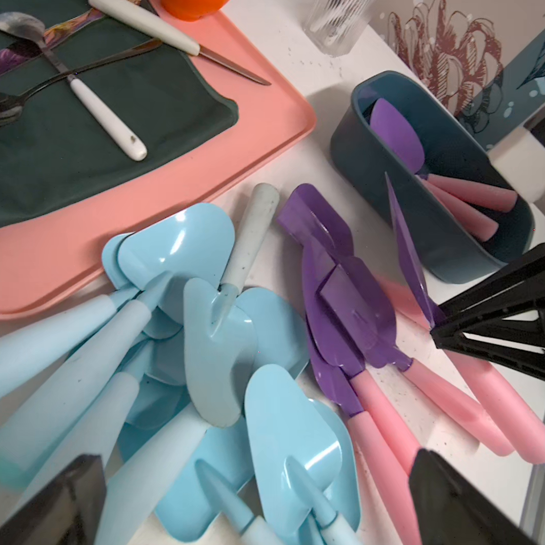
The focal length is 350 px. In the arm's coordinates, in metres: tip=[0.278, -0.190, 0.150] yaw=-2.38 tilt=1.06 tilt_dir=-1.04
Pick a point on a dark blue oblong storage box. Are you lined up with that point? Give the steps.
Dark blue oblong storage box: at (457, 257)
Spot straight below the gripper: (184, 478)
Offset right in the image ≈ 0.261 m
Offset up in the image ≈ 0.187 m
Image right, in the arm's axes = (cos(yaw), sin(yaw)) = (cos(-2.38), sin(-2.38)) = (-0.724, -0.690)
Image up, in the arm's axes = (-sin(yaw), cos(yaw)) = (0.690, -0.724)
Move = offset right × image right + offset up × image up = 0.261 × (-0.724, -0.690) + 0.187 × (0.690, -0.724) = (-0.060, -0.315) m
New position = tip + move = (0.278, -0.190) + (-0.060, -0.315) = (0.218, -0.505) m
Distance to move = √((-0.060)² + (-0.315)²) = 0.321 m
Lined up (within 0.02 m)? 0.321 ≥ 0.02, so no
